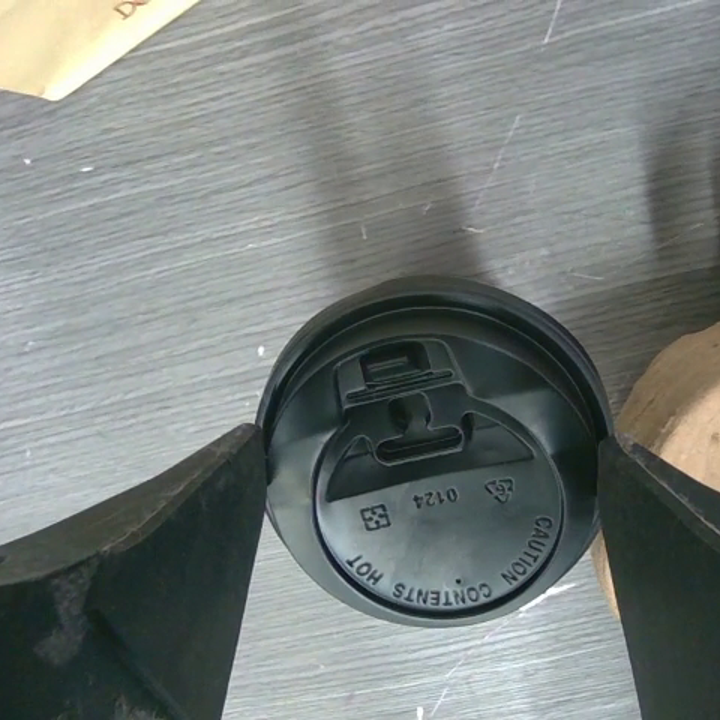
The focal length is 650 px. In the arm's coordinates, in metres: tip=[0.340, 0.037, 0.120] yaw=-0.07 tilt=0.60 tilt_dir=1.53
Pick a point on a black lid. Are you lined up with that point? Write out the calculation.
Black lid: at (437, 419)
Spot straight below the gripper: (432, 446)
Gap right in the image ≈ 0.001 m
Gap up in the image ≈ 0.008 m
Image right, in the arm's axes = (cos(yaw), sin(yaw)) = (cos(-0.07), sin(-0.07)) = (0.998, -0.070)
Image up, in the arm's axes = (-sin(yaw), cos(yaw)) = (0.070, 0.998)
Move = gap right × image right + gap up × image up = 0.001 × (0.998, -0.070) + 0.008 × (0.070, 0.998) = (0.002, 0.008) m
Target = tip + move = (0.340, 0.037) + (0.002, 0.008) = (0.342, 0.045) m
Length of the move = √(0.002² + 0.008²) = 0.008 m
Lined up (within 0.02 m)? 0.008 < 0.02, so yes
